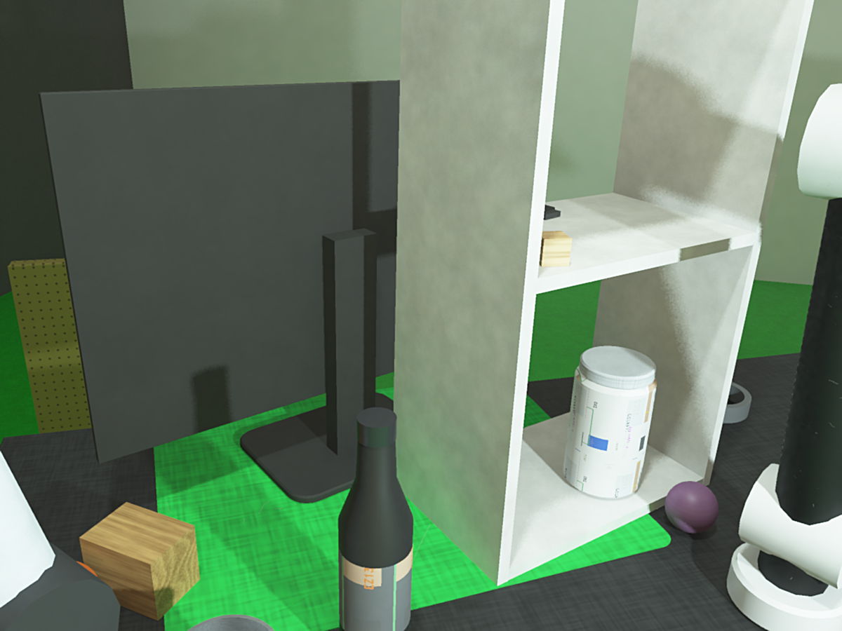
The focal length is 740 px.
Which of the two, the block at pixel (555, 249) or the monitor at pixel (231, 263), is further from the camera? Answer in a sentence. The monitor is the more distant one.
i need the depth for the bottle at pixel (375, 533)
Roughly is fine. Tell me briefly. Roughly 56 centimeters from the viewpoint.
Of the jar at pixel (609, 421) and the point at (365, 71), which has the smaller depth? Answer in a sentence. Pretty sure it's the jar at pixel (609, 421).
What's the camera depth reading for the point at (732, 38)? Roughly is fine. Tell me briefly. Around 74 centimeters.
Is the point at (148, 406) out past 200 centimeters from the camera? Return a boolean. False
